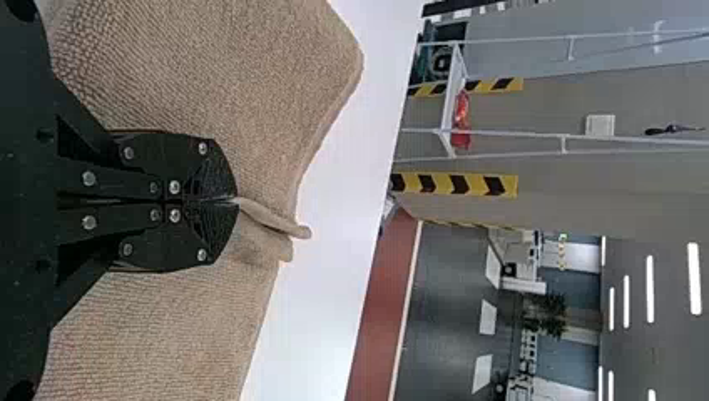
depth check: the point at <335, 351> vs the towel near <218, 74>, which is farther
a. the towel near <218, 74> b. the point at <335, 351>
b

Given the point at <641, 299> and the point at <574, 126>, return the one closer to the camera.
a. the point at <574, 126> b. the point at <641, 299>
a

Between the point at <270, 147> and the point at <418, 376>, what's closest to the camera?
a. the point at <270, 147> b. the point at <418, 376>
a

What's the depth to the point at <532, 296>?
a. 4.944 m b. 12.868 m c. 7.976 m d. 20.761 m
b

